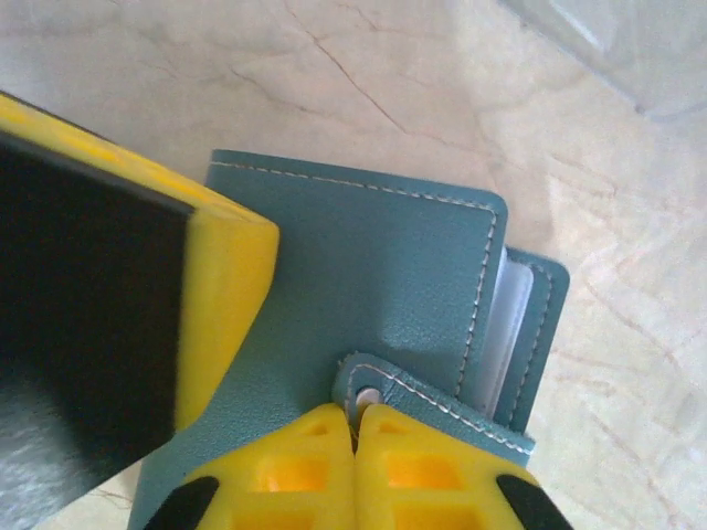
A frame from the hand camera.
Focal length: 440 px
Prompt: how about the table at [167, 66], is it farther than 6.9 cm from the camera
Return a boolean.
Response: true

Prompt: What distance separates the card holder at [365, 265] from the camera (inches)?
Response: 3.7 in

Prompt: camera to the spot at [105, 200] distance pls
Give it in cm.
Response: 4.5 cm

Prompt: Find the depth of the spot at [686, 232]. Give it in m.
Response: 0.106 m

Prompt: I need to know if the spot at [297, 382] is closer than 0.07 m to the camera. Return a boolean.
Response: false

